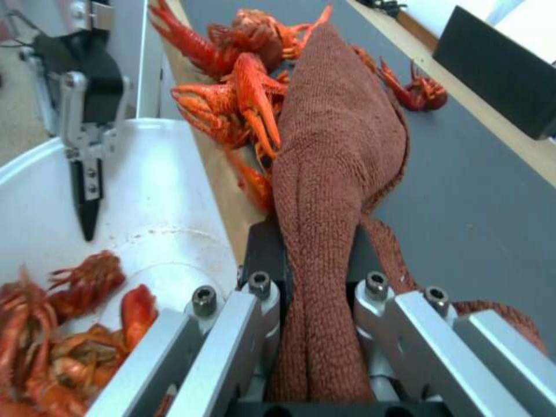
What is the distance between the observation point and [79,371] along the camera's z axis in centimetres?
19.0

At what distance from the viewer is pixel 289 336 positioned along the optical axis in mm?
88

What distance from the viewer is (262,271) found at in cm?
9.4

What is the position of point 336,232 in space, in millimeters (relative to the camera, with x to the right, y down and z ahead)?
(20, 6, 99)

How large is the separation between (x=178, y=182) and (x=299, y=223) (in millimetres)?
216

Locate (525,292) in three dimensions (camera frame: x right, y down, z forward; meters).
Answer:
(0.169, 0.043, 0.193)

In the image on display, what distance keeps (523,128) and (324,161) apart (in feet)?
1.94

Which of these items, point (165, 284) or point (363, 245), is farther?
point (165, 284)

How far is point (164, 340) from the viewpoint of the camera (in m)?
0.07

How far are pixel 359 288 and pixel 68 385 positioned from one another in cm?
20.2

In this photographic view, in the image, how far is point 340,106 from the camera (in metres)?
0.14

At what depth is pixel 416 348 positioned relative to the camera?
0.07 m

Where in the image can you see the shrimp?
(255, 95)

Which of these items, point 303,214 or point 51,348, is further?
point 51,348

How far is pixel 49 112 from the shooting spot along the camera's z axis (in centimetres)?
21.9

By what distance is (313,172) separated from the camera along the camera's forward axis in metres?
0.11

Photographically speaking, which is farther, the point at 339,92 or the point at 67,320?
the point at 67,320

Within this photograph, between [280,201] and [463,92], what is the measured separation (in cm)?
56.9
